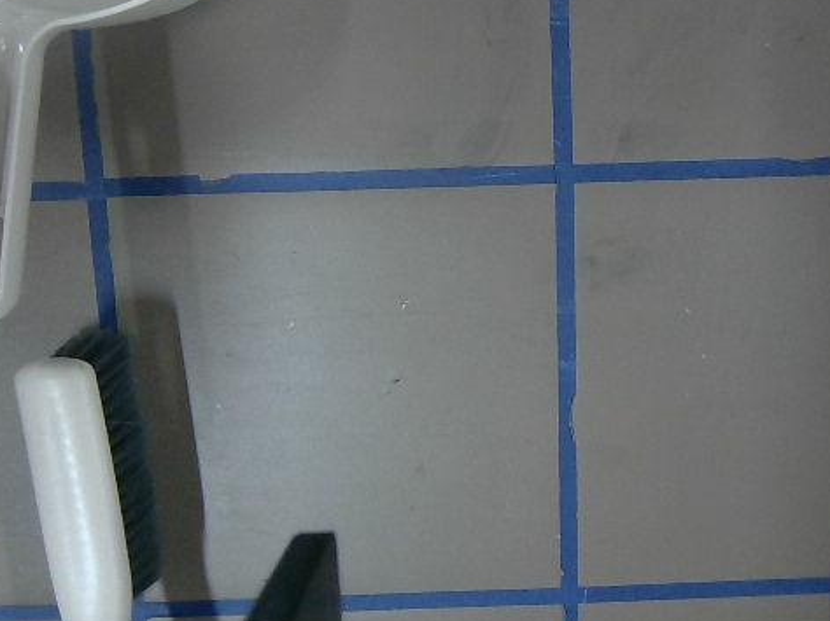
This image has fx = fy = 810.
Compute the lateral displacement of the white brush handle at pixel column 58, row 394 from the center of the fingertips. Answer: Left 23.5 cm.
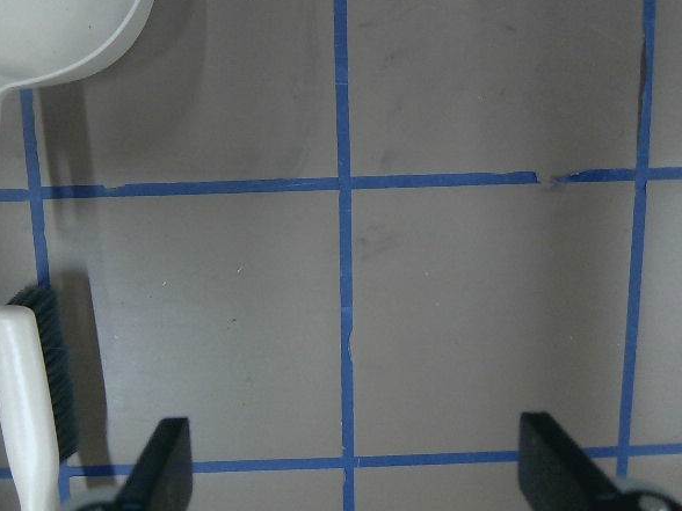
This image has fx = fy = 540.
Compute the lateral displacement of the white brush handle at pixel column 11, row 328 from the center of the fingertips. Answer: Left 23.1 cm.
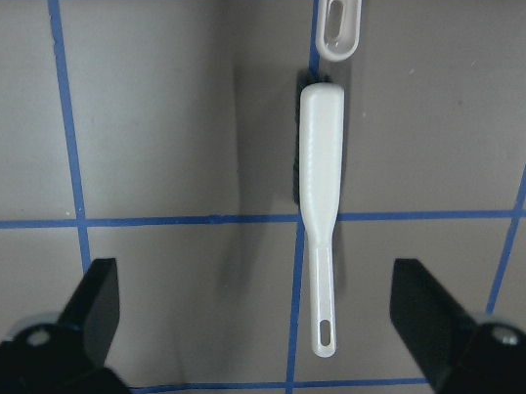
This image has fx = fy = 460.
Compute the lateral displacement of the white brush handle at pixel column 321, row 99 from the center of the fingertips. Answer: Right 6.9 cm.
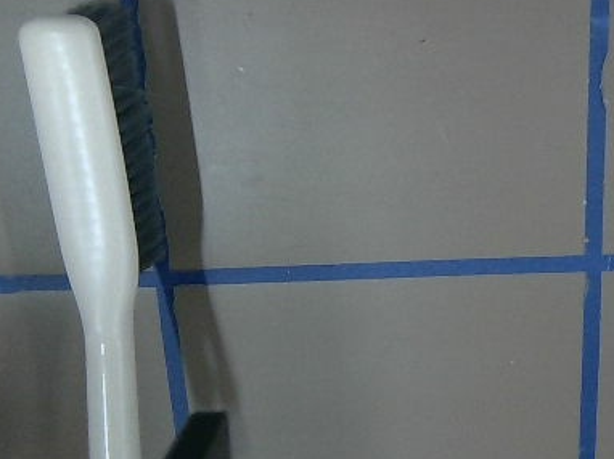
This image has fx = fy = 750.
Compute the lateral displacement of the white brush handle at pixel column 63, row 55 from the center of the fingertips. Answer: Left 16.7 cm.
